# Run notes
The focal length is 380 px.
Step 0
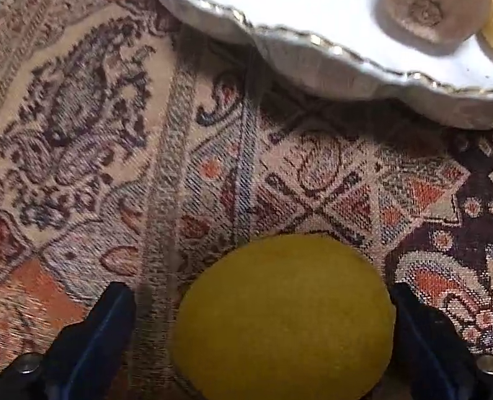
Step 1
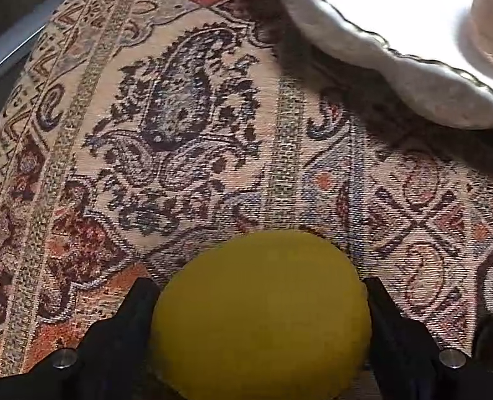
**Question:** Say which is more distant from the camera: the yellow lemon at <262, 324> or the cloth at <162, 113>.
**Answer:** The cloth.

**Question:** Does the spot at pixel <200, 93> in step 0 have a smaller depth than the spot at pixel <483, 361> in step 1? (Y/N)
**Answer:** N.

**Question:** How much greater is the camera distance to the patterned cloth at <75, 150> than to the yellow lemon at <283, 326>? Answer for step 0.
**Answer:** 7.0 cm.

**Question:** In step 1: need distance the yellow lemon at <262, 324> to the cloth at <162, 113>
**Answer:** 12.1 cm.

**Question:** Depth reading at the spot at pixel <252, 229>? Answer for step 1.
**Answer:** 14.9 cm.

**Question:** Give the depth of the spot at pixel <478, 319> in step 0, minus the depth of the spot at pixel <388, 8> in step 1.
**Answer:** -5.9 cm.

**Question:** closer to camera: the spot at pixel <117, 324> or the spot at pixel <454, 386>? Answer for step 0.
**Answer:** The spot at pixel <454, 386>.

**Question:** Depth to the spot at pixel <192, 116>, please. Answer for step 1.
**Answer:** 17.0 cm.

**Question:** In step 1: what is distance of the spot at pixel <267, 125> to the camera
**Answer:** 16.7 cm.

